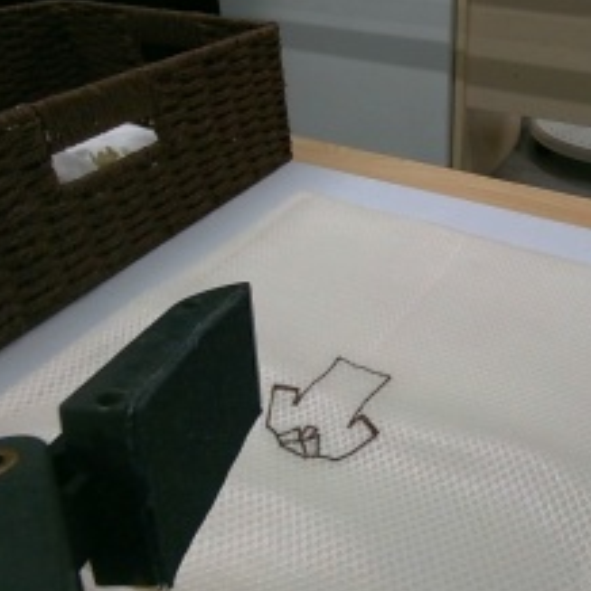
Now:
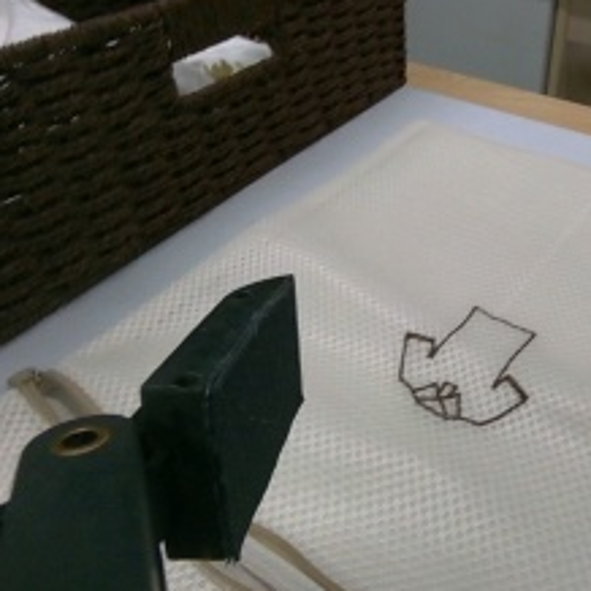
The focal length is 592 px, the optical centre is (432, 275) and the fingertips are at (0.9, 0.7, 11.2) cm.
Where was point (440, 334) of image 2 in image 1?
[304, 384]
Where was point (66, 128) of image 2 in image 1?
out of view
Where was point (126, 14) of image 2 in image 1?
[2, 116]
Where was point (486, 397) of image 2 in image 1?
[342, 435]
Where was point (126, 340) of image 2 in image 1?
[5, 413]
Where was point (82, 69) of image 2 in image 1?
out of view
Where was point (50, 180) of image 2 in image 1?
out of view
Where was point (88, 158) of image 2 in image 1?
out of view
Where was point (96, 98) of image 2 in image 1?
out of view
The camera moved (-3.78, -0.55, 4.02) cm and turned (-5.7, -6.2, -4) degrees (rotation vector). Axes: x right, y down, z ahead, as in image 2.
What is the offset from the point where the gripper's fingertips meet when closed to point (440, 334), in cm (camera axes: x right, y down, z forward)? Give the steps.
Same point in image 1: (304, 384)
Lens distortion: small
With the camera's turn undone = (304, 384) rotated by (5.7, 6.2, 4) degrees = (366, 316)
Disparity in x = 366 - 440 = -74 px
Pixels from centre = 366 - 432 = -66 px
Depth = (focal length * move right - pixels from centre * move ahead) / disparity = (592 * (-3.78) - (-66) * 4.02) / (-74) = (-2237.76 - (-265.32)) / (-74) = -1972.44 / (-74) = 26.7 cm
Right of the camera = (x - centre x) * depth / focal length = (440 - 432) * 26.7 / 592 = 0.4 cm
Down from the camera = (y - centre y) * depth / focal length = (334 - 275) * 26.7 / 592 = 2.7 cm
From the fingertips = (right, down, depth) - fingertips = (0.4, 2.7, 26.7) - (0.9, 0.7, 11.2) = (-0.5, 2.0, 15.5) cm
Would the fingertips close on that exact spot? no
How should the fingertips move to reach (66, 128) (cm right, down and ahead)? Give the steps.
Same point in image 1: out of view, so can't triangulate
Depth ≈ 26.5 cm
Right of the camera ≈ -16.6 cm
Down from the camera ≈ -6.7 cm
From the fingertips = (right, down, depth) - fingertips = (-16.6, -6.7, 26.5) - (0.9, 0.7, 11.2) = (-17.5, -7.4, 15.3) cm
Would the fingertips close on that exact spot? no
